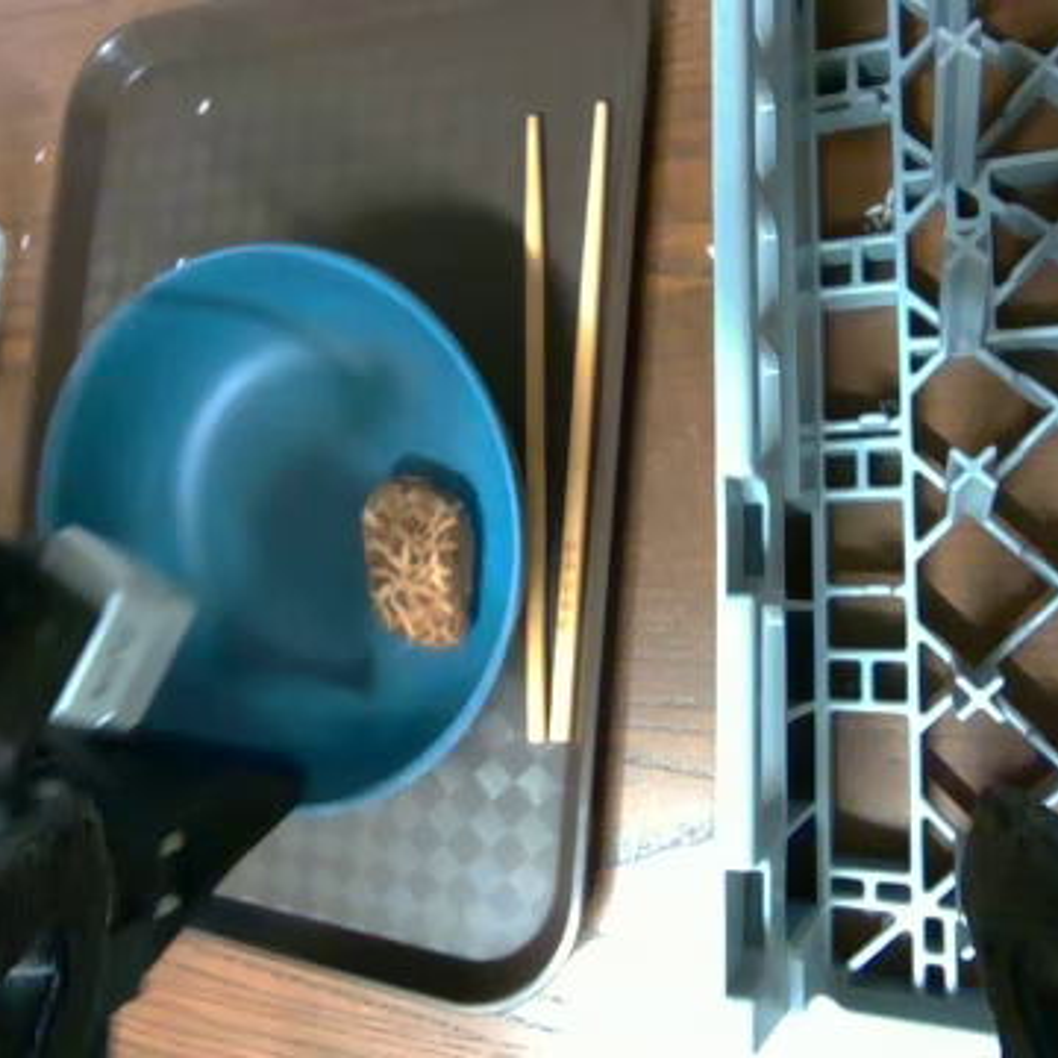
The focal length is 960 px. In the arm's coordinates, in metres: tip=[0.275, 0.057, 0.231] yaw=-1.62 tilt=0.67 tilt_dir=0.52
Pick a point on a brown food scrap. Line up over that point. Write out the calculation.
Brown food scrap: at (418, 533)
Going straight down, the gripper lands at: (823, 718)
Gap right in the picture: about -0.136 m
Gap up in the picture: about 0.061 m
Picture right, in the arm's axes = (cos(yaw), sin(yaw)) = (cos(-1.62), sin(-1.62)) = (-0.049, -0.999)
Picture up, in the arm's axes = (-sin(yaw), cos(yaw)) = (0.999, -0.049)
Move = gap right * picture right + gap up * picture up = -0.136 * (-0.049, -0.999) + 0.061 * (0.999, -0.049) = (0.068, 0.133) m
New position = tip + move = (0.275, 0.057) + (0.068, 0.133) = (0.343, 0.190) m
Length of the move = sqrt(0.068^2 + 0.133^2) = 0.149 m
Lined up before moving (within 0.02 m)? 0.149 >= 0.02, so no
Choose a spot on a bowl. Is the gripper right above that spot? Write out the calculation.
Bowl: at (274, 386)
Going straight down, the gripper lands at: (823, 718)
Gap right in the picture: about -0.211 m
Gap up in the picture: about 0.125 m
Picture right, in the arm's axes = (cos(yaw), sin(yaw)) = (cos(-1.62), sin(-1.62)) = (-0.049, -0.999)
Picture up, in the arm's axes = (-sin(yaw), cos(yaw)) = (0.999, -0.049)
Move = gap right * picture right + gap up * picture up = -0.211 * (-0.049, -0.999) + 0.125 * (0.999, -0.049) = (0.135, 0.205) m
New position = tip + move = (0.275, 0.057) + (0.135, 0.205) = (0.410, 0.262) m
Length of the move = sqrt(0.135^2 + 0.205^2) = 0.245 m
Lined up (within 0.02 m)? 0.245 >= 0.02, so no
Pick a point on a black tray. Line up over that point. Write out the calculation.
Black tray: at (280, 119)
Going straight down, the gripper lands at: (823, 718)
Gap right in the picture: about -0.232 m
Gap up in the picture: about 0.258 m
Picture right, in the arm's axes = (cos(yaw), sin(yaw)) = (cos(-1.62), sin(-1.62)) = (-0.049, -0.999)
Picture up, in the arm's axes = (-sin(yaw), cos(yaw)) = (0.999, -0.049)
Move = gap right * picture right + gap up * picture up = -0.232 * (-0.049, -0.999) + 0.258 * (0.999, -0.049) = (0.269, 0.219) m
New position = tip + move = (0.275, 0.057) + (0.269, 0.219) = (0.544, 0.276) m
Length of the move = sqrt(0.269^2 + 0.219^2) = 0.347 m
Lined up before moving (within 0.02 m)? 0.347 >= 0.02, so no
